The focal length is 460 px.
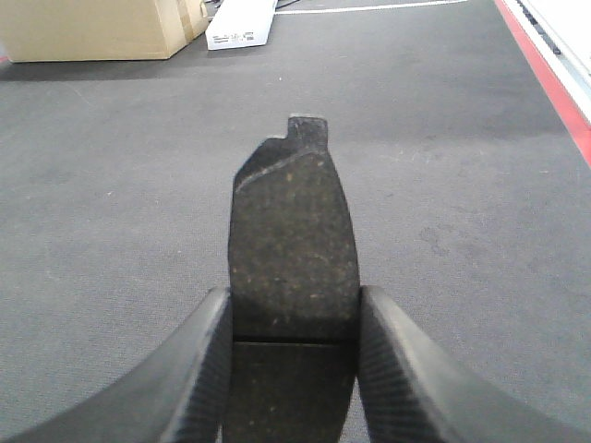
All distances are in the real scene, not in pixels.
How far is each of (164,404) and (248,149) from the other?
0.61 metres

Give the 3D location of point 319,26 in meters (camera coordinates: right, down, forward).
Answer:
(0.064, -0.448, 1.136)

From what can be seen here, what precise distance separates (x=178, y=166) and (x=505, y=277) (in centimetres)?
44.5

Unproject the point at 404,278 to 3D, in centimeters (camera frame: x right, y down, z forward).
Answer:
(10.5, 6.8, 43.2)

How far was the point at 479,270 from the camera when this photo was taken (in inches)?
16.89

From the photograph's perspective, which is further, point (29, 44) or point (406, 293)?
point (29, 44)

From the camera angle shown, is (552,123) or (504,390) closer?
(504,390)

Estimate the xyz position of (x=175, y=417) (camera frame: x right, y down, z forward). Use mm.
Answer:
(-17, 31, 67)

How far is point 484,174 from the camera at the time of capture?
1.809 ft

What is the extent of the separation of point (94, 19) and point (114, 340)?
2.842ft

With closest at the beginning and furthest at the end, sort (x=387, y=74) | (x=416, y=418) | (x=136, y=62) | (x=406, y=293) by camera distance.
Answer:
(x=416, y=418), (x=406, y=293), (x=387, y=74), (x=136, y=62)

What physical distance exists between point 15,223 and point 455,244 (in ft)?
1.74

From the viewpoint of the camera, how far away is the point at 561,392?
327 mm

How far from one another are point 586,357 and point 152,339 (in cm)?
35.3

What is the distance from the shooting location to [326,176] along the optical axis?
122 mm

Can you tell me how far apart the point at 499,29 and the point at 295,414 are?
3.370 feet

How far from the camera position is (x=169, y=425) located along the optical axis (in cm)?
6.4

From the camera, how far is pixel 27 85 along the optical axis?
1.02 metres

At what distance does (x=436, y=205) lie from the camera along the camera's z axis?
0.52 meters

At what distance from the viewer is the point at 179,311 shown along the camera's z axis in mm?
431

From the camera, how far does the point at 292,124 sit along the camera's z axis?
0.13m

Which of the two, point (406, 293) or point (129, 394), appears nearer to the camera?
point (129, 394)

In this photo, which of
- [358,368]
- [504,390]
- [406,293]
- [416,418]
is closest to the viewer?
[416,418]
